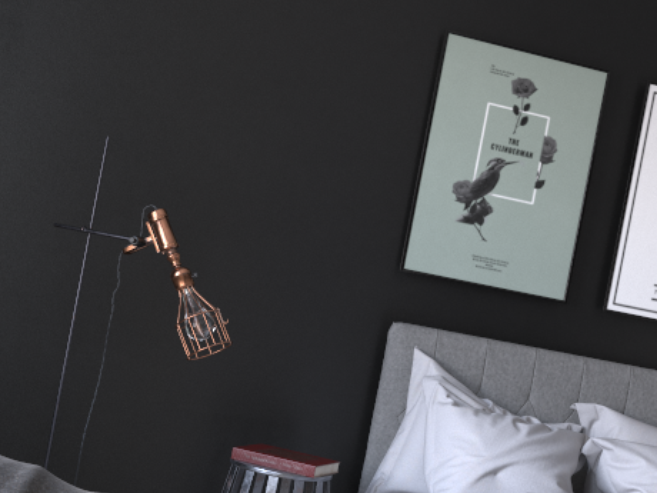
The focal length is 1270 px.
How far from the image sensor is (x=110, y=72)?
542cm

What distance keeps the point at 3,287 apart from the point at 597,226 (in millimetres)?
2606

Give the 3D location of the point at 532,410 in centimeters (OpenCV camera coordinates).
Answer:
(90, 73, 552)

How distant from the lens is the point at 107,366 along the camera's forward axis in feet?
17.7

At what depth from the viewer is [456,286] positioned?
564 cm

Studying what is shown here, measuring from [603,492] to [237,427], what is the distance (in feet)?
5.22

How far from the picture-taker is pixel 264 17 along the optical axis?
5.51 m

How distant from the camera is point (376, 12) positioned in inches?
220

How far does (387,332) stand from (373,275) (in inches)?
10.3

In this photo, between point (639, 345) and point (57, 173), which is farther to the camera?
point (639, 345)

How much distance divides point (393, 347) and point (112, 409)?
1.21 m

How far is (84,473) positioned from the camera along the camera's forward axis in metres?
5.39

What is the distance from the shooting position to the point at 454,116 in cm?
560

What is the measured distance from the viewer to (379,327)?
18.3ft

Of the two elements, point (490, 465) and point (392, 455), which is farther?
point (392, 455)

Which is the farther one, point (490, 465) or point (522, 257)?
point (522, 257)

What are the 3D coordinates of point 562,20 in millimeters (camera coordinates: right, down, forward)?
(1057, -1020, 5725)

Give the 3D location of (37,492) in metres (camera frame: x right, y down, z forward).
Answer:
(-0.33, 0.29, 1.49)

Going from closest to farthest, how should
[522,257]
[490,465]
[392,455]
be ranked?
[490,465], [392,455], [522,257]

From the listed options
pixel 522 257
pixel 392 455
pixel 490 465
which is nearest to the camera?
pixel 490 465

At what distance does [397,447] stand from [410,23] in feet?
6.08

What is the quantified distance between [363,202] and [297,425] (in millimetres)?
1016

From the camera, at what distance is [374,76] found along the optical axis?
559 cm
